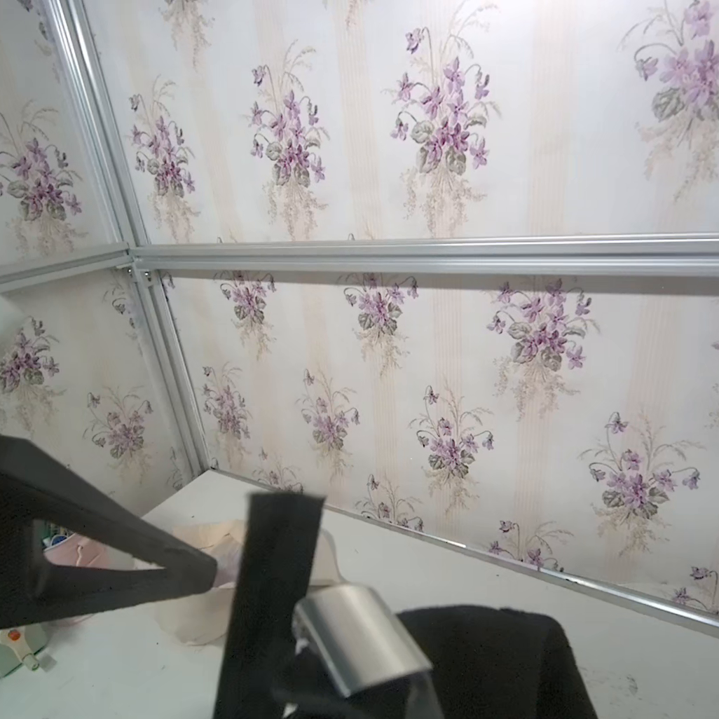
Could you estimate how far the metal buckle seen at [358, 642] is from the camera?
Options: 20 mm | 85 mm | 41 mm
85 mm
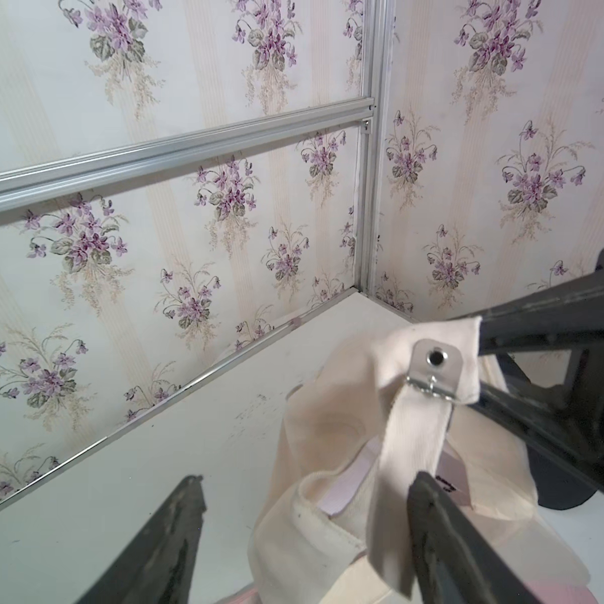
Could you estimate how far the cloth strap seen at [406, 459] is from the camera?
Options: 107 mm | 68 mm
107 mm
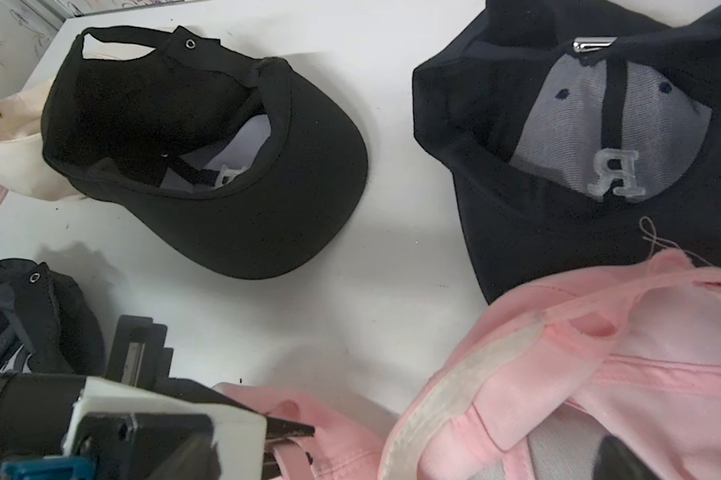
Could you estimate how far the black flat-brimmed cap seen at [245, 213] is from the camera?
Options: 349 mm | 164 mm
349 mm
